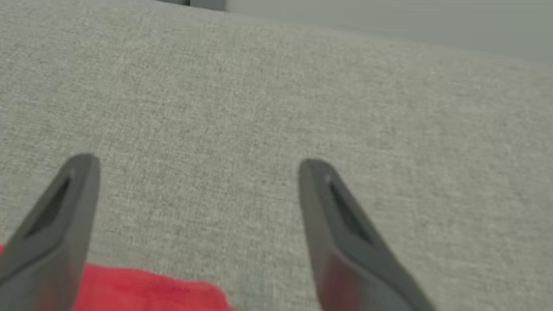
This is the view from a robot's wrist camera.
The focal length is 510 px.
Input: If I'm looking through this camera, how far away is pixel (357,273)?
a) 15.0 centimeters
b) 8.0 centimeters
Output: b) 8.0 centimeters
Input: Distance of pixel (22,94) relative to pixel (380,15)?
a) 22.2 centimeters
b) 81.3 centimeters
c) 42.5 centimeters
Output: c) 42.5 centimeters
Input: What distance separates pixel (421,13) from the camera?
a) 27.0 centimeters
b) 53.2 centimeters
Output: b) 53.2 centimeters
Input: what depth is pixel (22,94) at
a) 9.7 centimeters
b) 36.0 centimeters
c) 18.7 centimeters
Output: c) 18.7 centimeters
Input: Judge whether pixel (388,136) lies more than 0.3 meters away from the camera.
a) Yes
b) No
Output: b) No
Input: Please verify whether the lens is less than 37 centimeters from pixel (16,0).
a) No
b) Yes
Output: b) Yes
